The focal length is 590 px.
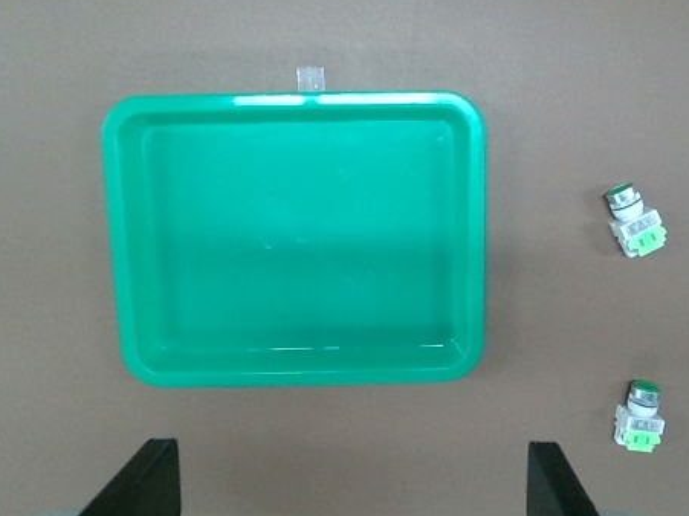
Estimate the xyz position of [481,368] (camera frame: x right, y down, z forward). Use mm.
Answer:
(135, 108, 578)

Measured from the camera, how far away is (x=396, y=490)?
60.9cm

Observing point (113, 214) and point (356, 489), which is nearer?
point (113, 214)

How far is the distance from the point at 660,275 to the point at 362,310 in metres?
0.290

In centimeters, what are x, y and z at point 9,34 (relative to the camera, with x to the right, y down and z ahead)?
(-29.6, -19.9, 53.8)

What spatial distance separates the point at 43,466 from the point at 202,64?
1.404 ft

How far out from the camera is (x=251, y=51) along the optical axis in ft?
1.734

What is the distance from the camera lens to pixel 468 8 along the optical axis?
50.9 cm

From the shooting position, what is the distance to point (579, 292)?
557 mm

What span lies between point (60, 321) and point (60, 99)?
208 millimetres

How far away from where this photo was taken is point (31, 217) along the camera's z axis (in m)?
0.571

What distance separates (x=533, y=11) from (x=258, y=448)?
492mm

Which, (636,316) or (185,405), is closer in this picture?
(636,316)

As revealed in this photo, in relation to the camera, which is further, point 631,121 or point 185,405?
point 185,405

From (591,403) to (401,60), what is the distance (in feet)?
1.258

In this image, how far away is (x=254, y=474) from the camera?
613mm

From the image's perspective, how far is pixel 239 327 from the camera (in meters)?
0.582

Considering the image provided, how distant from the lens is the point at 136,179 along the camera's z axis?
54.6 cm

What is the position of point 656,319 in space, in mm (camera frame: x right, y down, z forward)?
(305, 61, 558)

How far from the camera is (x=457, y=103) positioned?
1.643 feet

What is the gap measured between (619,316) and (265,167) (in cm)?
36.9

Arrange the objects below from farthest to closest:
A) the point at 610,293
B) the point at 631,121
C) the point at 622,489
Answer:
1. the point at 622,489
2. the point at 610,293
3. the point at 631,121

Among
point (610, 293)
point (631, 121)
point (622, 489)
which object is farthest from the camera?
point (622, 489)
